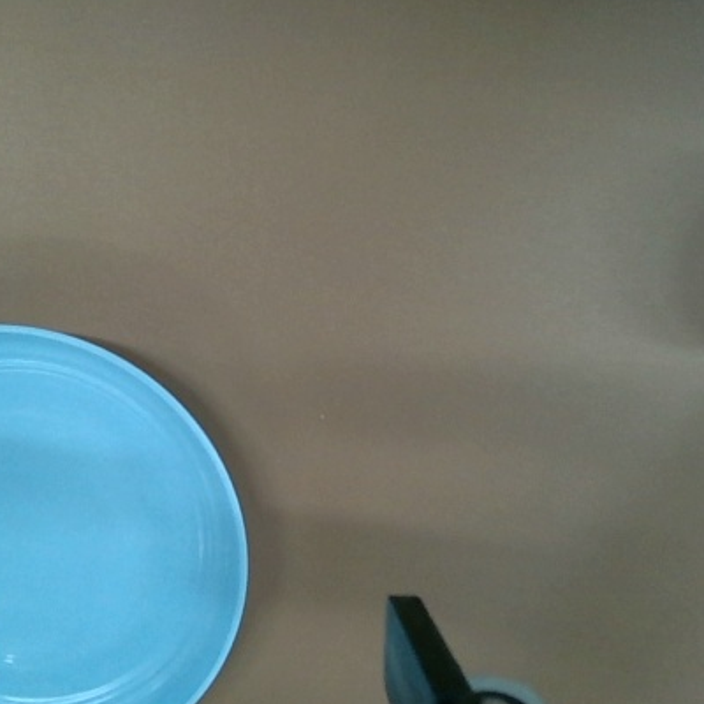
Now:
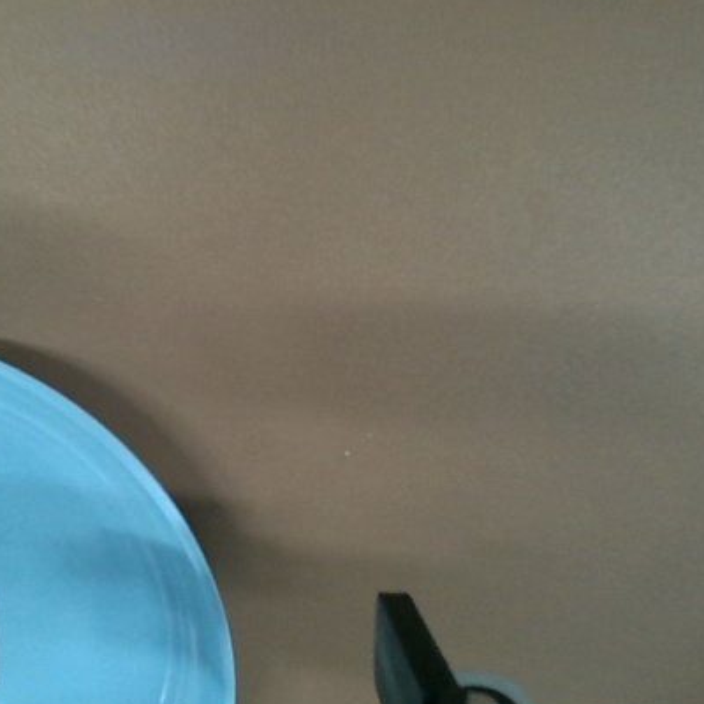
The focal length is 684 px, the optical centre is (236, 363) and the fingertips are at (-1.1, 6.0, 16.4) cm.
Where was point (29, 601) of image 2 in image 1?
[109, 537]
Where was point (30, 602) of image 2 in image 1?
[110, 538]
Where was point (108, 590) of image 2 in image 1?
[167, 534]
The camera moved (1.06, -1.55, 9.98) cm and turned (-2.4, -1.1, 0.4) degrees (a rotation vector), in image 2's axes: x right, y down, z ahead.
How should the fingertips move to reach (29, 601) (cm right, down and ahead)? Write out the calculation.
Same point in image 1: (109, 537)
Lens distortion: small
With the camera's turn undone = (109, 537) rotated by (2.4, 1.1, -0.4) degrees = (125, 507)
Shift in x = 125 - 29 = 96 px
Pixels from centre = 125 - 236 = -111 px
Depth = (focal length * move right - pixels from centre * move ahead) / shift = (684 * 1.06 - (-111) * 9.98) / 96 = (725.04 - (-1107.78)) / 96 = 1832.82 / 96 = 19.1 cm
Right of the camera = (x - centre x) * depth / focal length = (29 - 236) * 19.1 / 684 = -5.8 cm
Down from the camera = (y - centre y) * depth / focal length = (601 - 363) * 19.1 / 684 = 6.6 cm
From the fingertips = (right, down, depth) - fingertips = (-5.8, 6.6, 19.1) - (-1.1, 6.0, 16.4) = (-4.7, 0.6, 2.7) cm
If I closed now, would that point be between the fingertips? no
